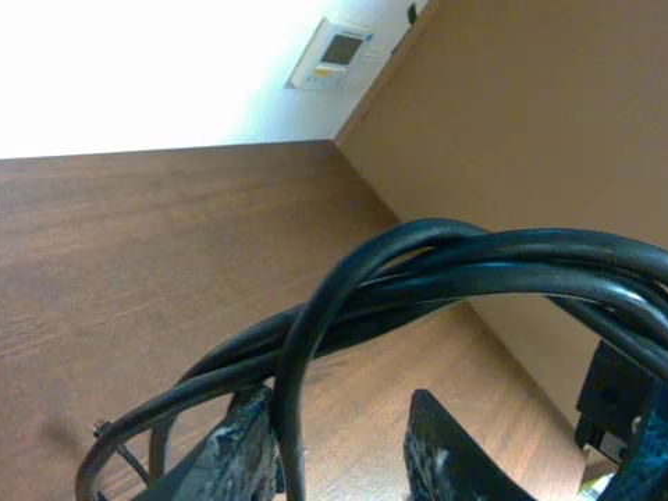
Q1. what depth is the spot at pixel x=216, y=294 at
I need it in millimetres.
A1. The camera is 586 millimetres from the spot at pixel x=216, y=294.

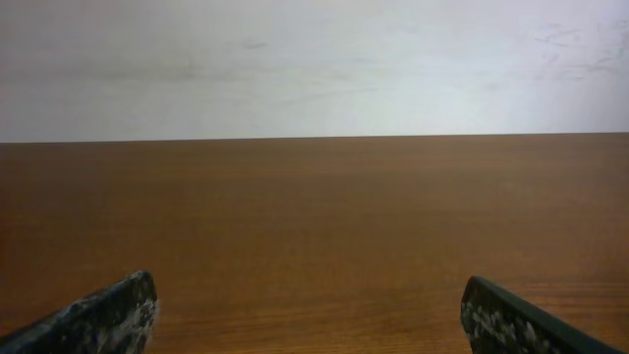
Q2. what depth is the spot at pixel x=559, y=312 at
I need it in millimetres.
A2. The camera is 290 millimetres from the spot at pixel x=559, y=312.

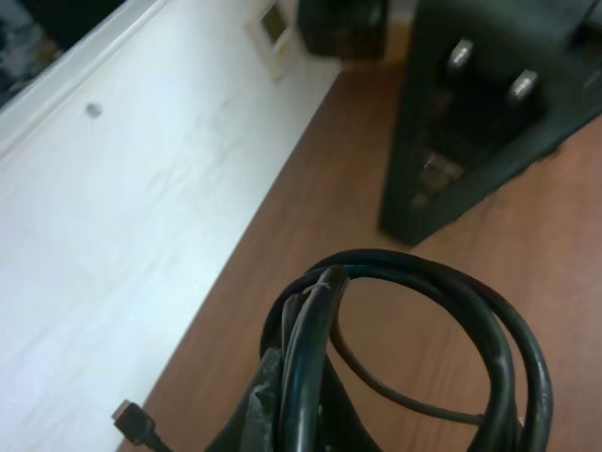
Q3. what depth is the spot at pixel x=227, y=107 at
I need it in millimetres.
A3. The camera is 728 millimetres from the spot at pixel x=227, y=107.

